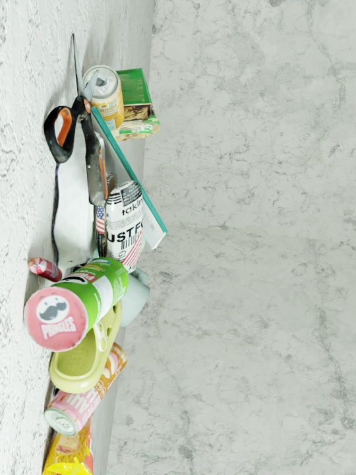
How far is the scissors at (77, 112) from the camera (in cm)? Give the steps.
Opposite edges: (73, 37), (101, 207)
Actual span parallel to the image plane: about 20.9 cm
Span in pixels = sqrt((101 - 73)^2 + (207 - 37)^2) = 172 px
Focal length: about 600 px
Depth = focal length * actual span / span in pixels = 600 * 20.9 / 172 = 72.9 cm
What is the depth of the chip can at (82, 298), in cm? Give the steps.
Opposite edges: (28, 333), (128, 275)
Actual span parallel to the image plane: about 14.3 cm
Span in pixels = sqrt((128 - 28)^2 + (333 - 275)^2) = 116 px
Depth = focal length * actual span / span in pixels = 600 * 14.3 / 116 = 74.0 cm
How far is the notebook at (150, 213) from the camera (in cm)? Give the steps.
Opposite edges: (94, 107), (155, 249)
Actual span parallel to the image plane: about 23.3 cm
Span in pixels = sqrt((155 - 94)^2 + (249 - 107)^2) = 155 px
Depth = focal length * actual span / span in pixels = 600 * 23.3 / 155 = 90.2 cm
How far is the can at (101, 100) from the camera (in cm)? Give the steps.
Opposite edges: (98, 65), (113, 131)
Actual span parallel to the image plane: about 10.6 cm
Span in pixels = sqrt((113 - 98)^2 + (131 - 65)^2) = 68 px
Depth = focal length * actual span / span in pixels = 600 * 10.6 / 68 = 93.5 cm
